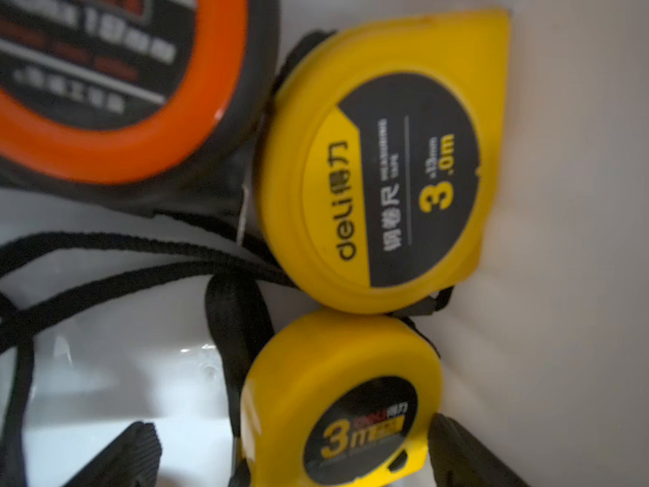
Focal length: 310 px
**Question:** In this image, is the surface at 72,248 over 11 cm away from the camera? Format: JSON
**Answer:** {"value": false}

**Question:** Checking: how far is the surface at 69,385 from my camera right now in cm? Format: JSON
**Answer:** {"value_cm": 8.5}

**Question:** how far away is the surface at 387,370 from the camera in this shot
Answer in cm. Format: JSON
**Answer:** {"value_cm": 8.0}

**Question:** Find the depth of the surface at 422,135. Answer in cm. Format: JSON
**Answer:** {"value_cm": 6.4}

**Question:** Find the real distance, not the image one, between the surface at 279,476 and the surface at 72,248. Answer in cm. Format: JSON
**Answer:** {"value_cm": 7.6}

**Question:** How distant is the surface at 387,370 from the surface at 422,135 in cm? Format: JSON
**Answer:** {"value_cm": 5.2}

